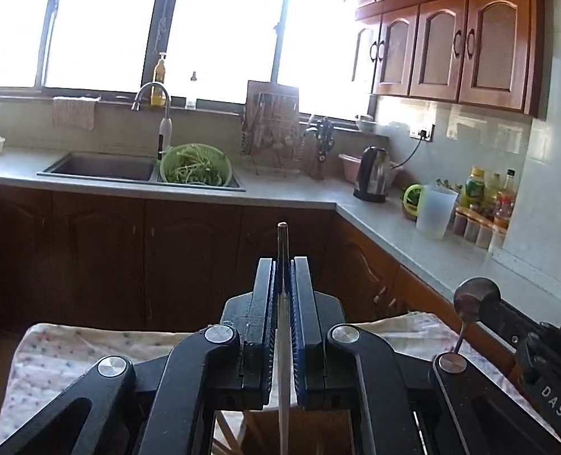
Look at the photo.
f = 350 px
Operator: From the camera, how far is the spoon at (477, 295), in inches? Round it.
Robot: 8 inches
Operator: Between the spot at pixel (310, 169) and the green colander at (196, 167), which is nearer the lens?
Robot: The green colander at (196, 167)
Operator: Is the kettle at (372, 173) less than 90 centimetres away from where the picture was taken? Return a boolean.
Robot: False
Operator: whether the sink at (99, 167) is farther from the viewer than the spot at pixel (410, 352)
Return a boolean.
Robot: True
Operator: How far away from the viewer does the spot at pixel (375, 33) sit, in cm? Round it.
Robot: 150 centimetres
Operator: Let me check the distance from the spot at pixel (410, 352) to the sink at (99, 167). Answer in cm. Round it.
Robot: 139 centimetres
